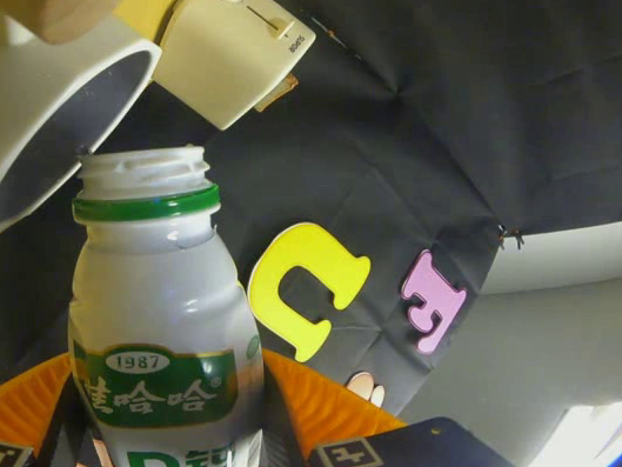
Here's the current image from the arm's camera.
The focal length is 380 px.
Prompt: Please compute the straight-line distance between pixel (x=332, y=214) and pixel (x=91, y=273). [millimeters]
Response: 808mm

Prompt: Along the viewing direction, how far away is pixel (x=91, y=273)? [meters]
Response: 0.083m

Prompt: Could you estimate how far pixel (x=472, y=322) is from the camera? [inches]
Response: 69.4in

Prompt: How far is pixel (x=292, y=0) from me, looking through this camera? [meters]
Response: 0.817m

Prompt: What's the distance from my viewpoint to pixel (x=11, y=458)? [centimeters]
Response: 5.1cm

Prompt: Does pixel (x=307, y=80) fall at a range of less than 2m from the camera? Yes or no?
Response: yes

